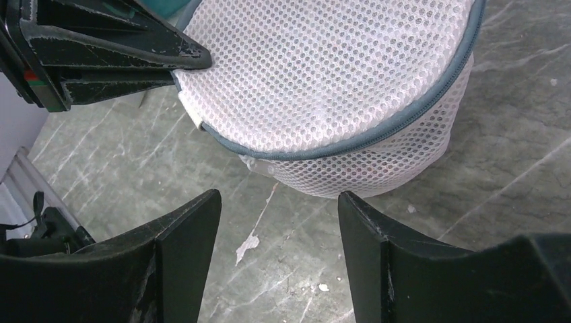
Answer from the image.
Question: Measure the bag at x=323, y=74 to the spot at x=304, y=73, straight line. Give it in m.
Answer: I'd say 0.011m.

Question: Looking at this photo, would you say the spot at x=236, y=187 is nearer to the camera than the bag at x=323, y=74?
Answer: no

Question: distance from camera to the spot at x=246, y=89? Give it in m.
Answer: About 0.156m.

Question: How far does the spot at x=206, y=53 lie from the point of view of this shot? Give it in m.
Answer: That's 0.168m.

Question: Which one's further back, the spot at x=293, y=217 or the spot at x=205, y=194?
Answer: The spot at x=293, y=217 is the farther one.

Question: distance from camera to the spot at x=213, y=262? Give it in m.
Answer: I'd say 0.293m.

Question: Find the depth of the spot at x=304, y=73. Give it in m.
Answer: Somewhere near 0.148m.

